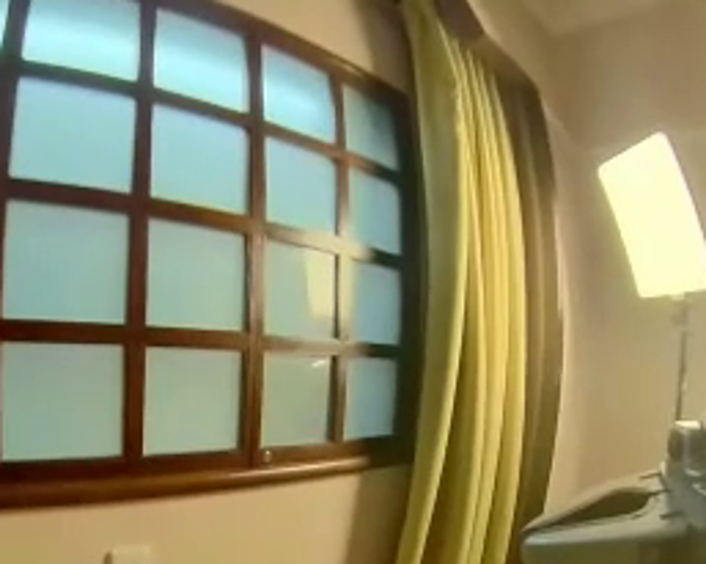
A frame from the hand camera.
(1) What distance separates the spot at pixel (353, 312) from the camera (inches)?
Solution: 45 inches
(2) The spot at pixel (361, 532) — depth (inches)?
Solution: 42 inches
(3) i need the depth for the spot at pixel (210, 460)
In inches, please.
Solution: 31 inches
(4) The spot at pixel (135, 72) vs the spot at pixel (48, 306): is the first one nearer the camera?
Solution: No
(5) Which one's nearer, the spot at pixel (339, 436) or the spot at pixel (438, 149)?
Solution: The spot at pixel (339, 436)
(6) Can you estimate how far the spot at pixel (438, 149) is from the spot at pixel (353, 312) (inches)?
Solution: 22 inches
